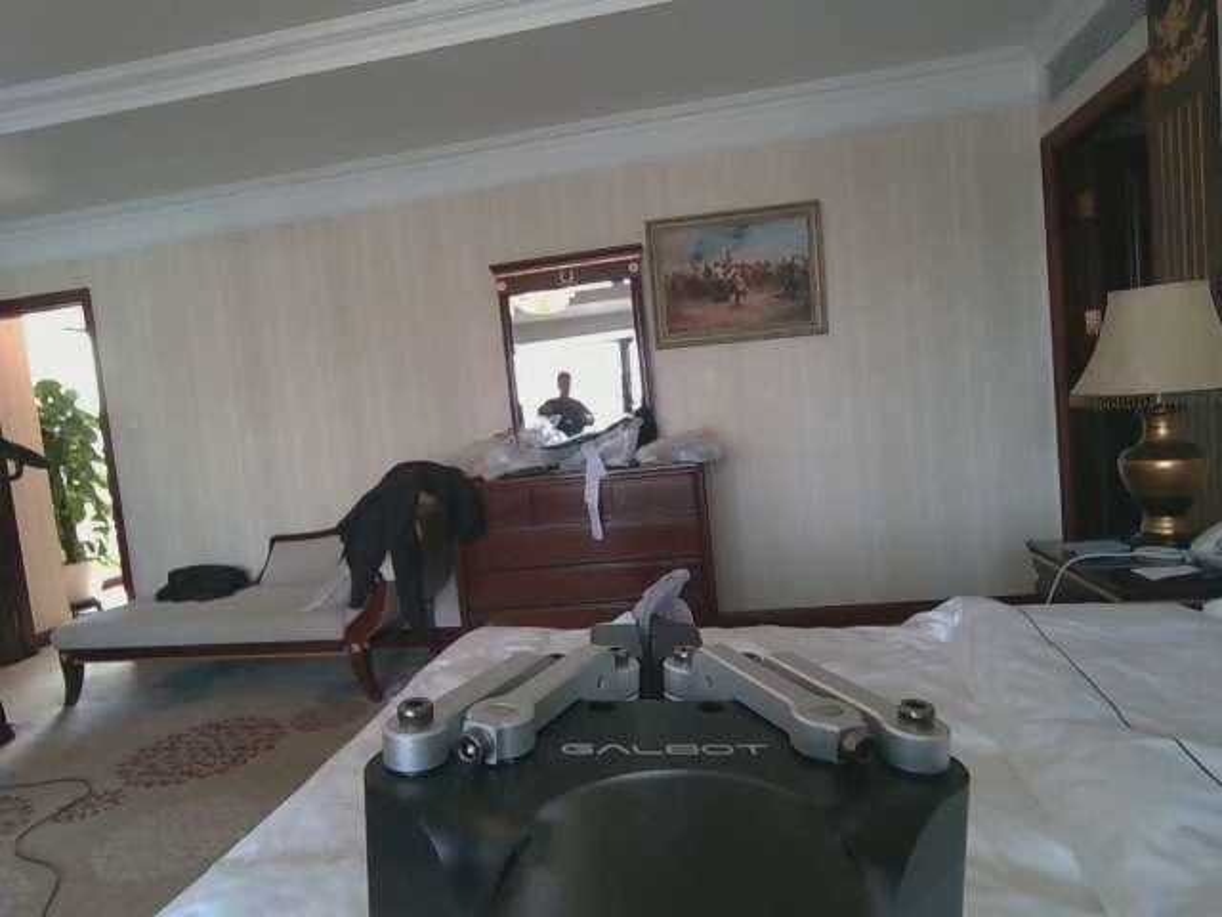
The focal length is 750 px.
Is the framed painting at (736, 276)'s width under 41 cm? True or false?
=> false
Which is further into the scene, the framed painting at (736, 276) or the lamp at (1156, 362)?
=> the framed painting
